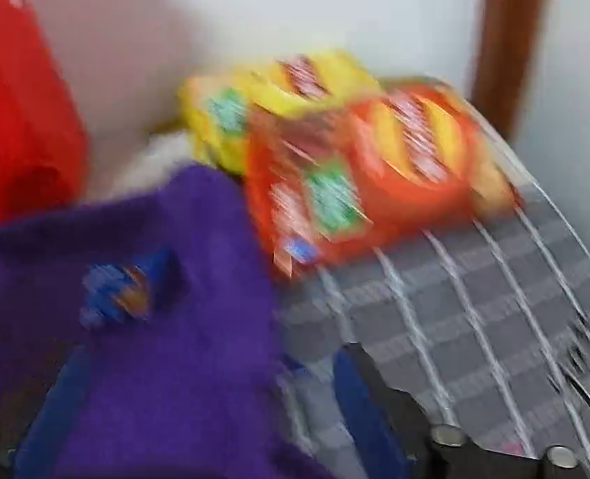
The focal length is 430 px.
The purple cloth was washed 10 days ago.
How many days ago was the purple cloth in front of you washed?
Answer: The purple cloth was washed 10 days ago.
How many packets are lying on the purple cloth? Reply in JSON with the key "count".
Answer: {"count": 1}
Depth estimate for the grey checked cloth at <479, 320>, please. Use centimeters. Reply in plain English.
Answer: The distance from the camera to the grey checked cloth at <479, 320> is 25.9 centimeters.
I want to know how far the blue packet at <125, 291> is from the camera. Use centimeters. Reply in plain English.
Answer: From the lens, the blue packet at <125, 291> is about 25.7 centimeters away.
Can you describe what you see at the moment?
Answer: I see a blurry view of shiny snack-style packets on a grey surface with a pale grid pattern, next to a cloth with a small packet on it, and parts of my gripper at the bottom.
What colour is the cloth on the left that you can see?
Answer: The cloth on the left is purple.
